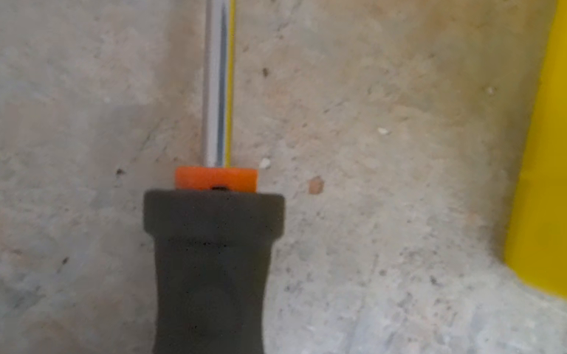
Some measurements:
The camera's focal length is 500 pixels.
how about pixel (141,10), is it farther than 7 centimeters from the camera Yes.
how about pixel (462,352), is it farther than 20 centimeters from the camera No.
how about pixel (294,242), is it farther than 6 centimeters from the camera Yes.
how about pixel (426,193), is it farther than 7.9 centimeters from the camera Yes.
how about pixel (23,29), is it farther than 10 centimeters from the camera No.
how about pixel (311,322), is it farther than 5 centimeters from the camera Yes.
